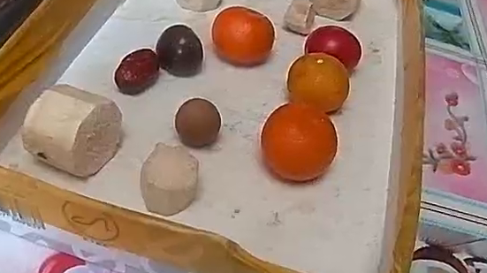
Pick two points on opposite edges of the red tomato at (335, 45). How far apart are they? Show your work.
True size: about 3.2 cm
Opposite edges: (309, 34), (361, 56)
Size in pixels = sqrt((361 - 309)^2 + (56 - 34)^2) = 56 px
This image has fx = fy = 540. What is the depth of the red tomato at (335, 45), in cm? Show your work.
Depth = focal length * true size / size in pixels = 540 * 3.2 / 56 = 30.9 cm
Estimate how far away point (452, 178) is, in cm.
25.8
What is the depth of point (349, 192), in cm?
24.4
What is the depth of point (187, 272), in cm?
19.0
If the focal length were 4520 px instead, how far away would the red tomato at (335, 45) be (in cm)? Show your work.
Depth = focal length * true size / size in pixels = 4520 * 3.2 / 56 = 258.3 cm
